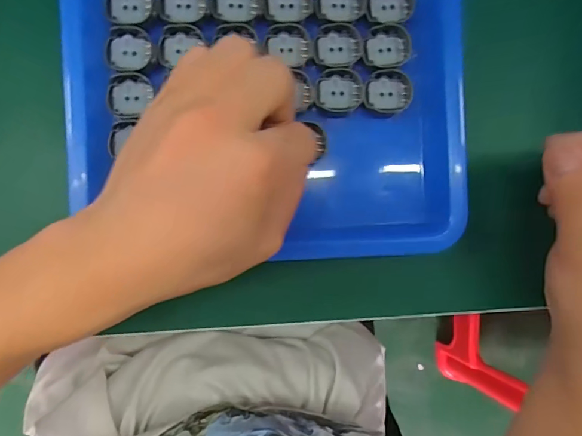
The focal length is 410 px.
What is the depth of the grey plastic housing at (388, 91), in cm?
24.6
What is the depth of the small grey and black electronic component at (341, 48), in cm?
24.2
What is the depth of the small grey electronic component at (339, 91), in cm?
24.5
